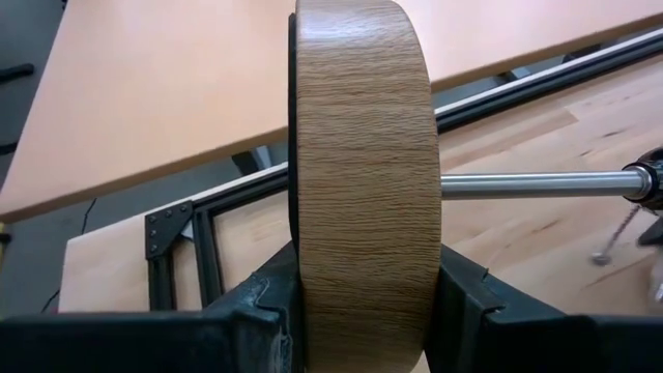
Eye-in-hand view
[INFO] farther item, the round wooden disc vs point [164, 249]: Point [164, 249].
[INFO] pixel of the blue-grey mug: No blue-grey mug visible.
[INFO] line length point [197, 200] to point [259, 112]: 0.190 meters.
